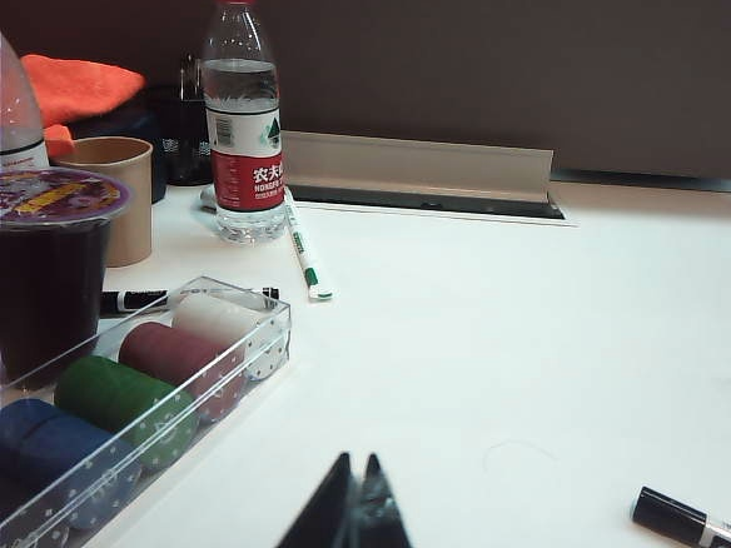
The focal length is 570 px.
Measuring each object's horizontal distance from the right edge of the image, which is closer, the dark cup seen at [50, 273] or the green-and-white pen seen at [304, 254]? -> the green-and-white pen
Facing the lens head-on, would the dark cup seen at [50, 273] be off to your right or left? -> right
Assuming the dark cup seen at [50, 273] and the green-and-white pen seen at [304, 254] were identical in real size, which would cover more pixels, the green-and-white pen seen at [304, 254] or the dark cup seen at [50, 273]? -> the dark cup
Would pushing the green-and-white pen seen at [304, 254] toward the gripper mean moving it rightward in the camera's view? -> yes
